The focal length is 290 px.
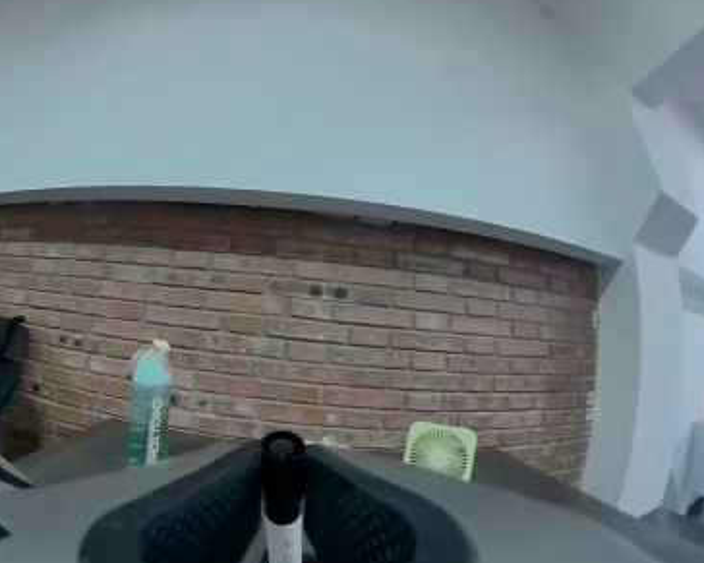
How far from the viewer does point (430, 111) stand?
0.877 metres

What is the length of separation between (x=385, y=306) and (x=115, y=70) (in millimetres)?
1229

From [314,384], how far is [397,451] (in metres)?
0.316

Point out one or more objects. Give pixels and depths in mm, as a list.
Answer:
- marker (285, 525): 94 mm

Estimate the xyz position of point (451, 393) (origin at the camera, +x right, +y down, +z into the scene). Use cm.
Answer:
(31.0, 33.1, 84.9)

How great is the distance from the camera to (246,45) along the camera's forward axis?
803mm

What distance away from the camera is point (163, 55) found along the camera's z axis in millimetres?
739

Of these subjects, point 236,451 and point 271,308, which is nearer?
point 236,451

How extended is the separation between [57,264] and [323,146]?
3.076 ft

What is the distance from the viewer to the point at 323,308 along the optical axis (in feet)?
2.678

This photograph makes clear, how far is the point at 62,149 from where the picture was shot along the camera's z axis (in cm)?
60.9

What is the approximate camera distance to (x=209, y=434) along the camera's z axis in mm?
679

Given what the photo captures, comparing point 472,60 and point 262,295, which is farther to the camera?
point 472,60

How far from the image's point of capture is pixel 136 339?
2.240 feet

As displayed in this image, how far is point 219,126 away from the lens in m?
0.724

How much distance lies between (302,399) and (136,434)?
441mm

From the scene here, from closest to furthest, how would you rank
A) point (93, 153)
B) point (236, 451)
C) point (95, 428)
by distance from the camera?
point (236, 451)
point (95, 428)
point (93, 153)

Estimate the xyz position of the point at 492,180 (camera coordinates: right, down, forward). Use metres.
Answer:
(0.434, -0.306, 0.869)
